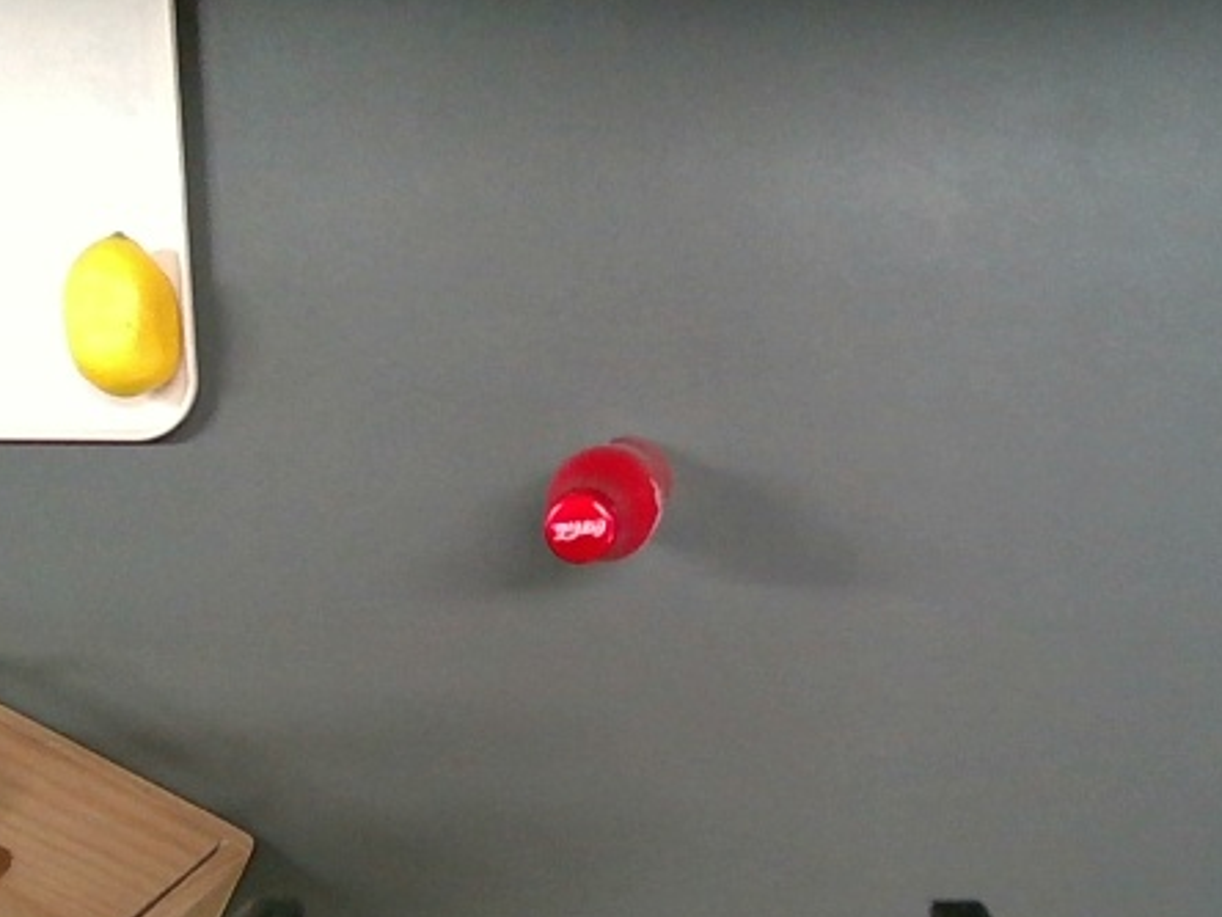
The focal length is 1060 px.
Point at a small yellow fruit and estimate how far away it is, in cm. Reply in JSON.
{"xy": [119, 301], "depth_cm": 54.1}
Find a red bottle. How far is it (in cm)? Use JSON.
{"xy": [609, 488], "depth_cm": 43.8}
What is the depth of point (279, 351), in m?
0.59
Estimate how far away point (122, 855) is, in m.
0.56
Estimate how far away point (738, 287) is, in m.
0.58
